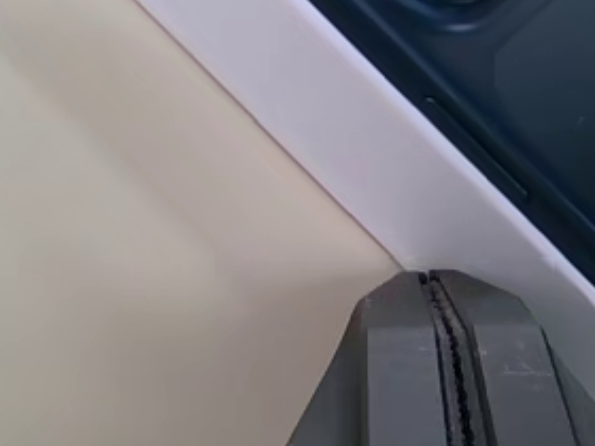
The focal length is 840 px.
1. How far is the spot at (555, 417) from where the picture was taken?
approximately 66 mm
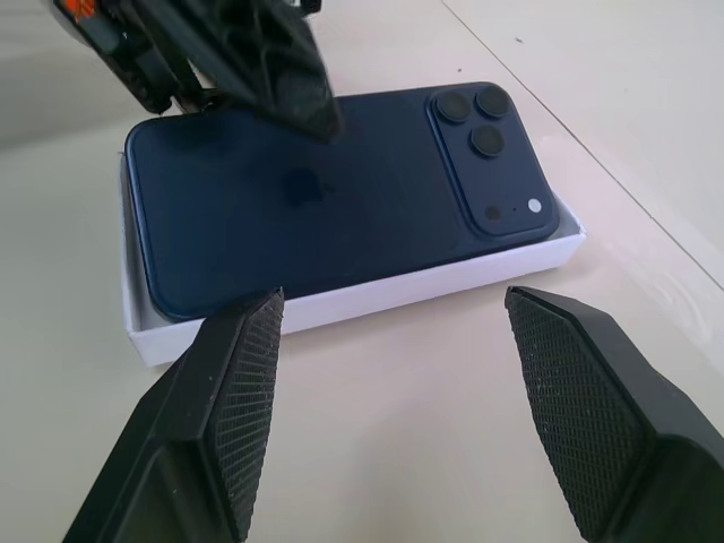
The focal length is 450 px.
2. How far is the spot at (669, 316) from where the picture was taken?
approximately 190 mm
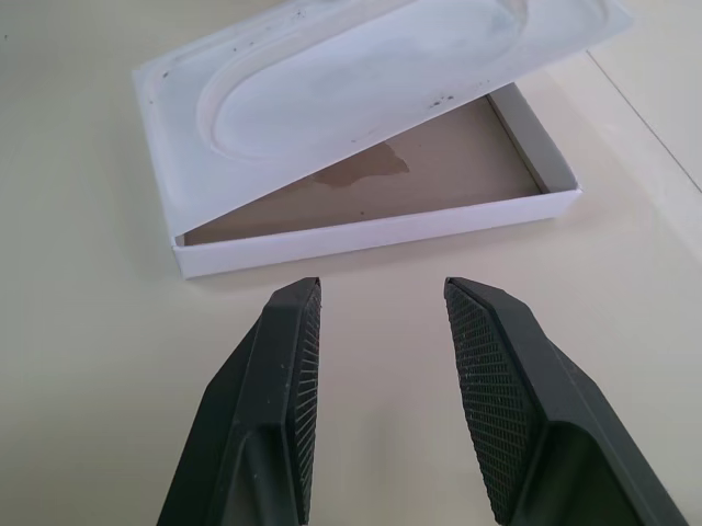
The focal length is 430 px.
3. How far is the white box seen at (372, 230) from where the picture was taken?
approximately 171 mm
